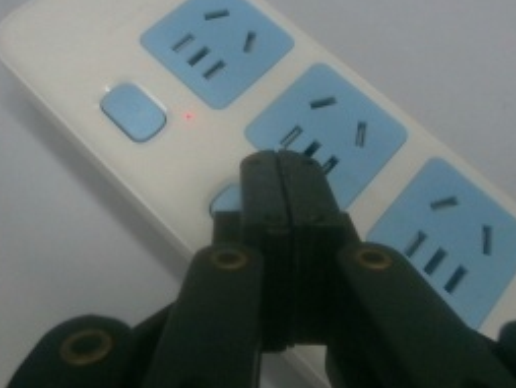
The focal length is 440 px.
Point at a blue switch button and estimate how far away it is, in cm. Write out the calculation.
Position in the image: (129, 106)
Edge pixels: (118, 126), (147, 98)
Size in the image = √((147 - 118)² + (126 - 98)²) = 40 px
Real size ≈ 1.1 cm
Distance = focal length × real size / size in the image = 440 × 1.1 / 40 = 12.1 cm
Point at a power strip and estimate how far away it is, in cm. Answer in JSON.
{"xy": [169, 72], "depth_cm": 12.6}
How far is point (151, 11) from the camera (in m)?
0.134
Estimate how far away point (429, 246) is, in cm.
11.2
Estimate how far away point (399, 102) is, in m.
0.163
